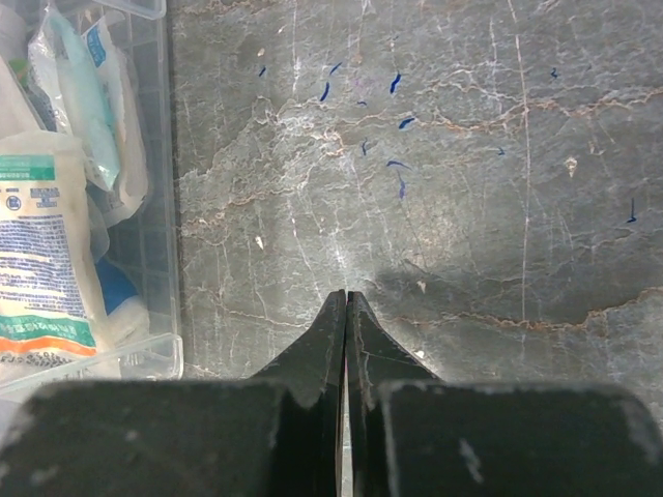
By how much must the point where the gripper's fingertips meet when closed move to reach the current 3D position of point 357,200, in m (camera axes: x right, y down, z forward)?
(0.004, -0.034, 0.010)

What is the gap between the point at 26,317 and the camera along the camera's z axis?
0.192 m

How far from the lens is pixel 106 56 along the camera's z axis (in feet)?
0.618

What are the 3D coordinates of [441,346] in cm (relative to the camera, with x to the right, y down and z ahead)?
(3.7, 3.3, 14.8)

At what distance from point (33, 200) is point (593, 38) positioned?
189 mm

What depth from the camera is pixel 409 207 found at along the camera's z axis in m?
0.148

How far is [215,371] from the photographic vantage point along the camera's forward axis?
213 mm

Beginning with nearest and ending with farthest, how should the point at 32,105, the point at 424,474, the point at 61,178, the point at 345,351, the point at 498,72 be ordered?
the point at 424,474, the point at 345,351, the point at 498,72, the point at 61,178, the point at 32,105

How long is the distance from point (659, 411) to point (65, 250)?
0.668ft

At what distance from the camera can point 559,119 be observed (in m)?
0.120

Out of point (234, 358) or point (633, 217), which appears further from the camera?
point (234, 358)

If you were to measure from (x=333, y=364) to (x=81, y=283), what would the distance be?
139 mm

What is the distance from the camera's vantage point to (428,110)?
0.141 metres

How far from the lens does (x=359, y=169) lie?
15.7cm

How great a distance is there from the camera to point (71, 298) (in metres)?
0.183

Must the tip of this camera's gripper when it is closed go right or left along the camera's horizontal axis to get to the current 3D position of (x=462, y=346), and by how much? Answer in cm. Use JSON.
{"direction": "right", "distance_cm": 3.8}

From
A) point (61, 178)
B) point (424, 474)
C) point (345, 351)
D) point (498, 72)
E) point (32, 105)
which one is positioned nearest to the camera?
point (424, 474)

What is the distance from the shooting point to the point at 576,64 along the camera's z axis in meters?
0.116

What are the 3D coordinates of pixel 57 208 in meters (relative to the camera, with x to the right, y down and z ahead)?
(-0.102, -0.015, 0.171)

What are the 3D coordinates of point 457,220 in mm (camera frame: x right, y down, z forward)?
(40, -9, 140)

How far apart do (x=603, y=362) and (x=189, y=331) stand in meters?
0.177

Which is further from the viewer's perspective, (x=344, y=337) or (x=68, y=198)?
(x=68, y=198)

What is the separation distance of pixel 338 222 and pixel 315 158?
25mm

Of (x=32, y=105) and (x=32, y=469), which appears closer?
(x=32, y=469)

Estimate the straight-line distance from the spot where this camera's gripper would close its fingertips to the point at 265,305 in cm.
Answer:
5.3

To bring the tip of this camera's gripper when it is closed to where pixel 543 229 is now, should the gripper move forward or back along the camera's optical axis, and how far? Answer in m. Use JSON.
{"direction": "back", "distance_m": 0.024}

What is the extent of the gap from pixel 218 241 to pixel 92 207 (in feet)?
0.167
